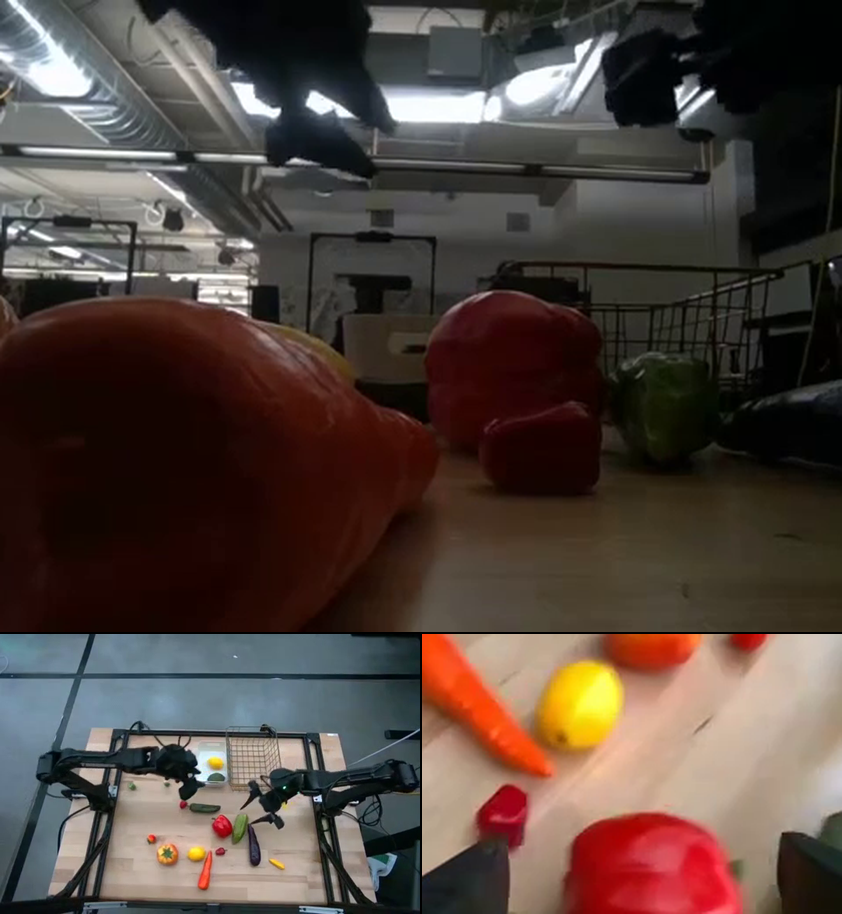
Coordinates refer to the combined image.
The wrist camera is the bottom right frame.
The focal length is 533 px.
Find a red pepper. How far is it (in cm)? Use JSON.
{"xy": [654, 895], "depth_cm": 23.7}
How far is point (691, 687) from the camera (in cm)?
42.5
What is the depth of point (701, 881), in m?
0.239
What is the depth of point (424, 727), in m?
0.360
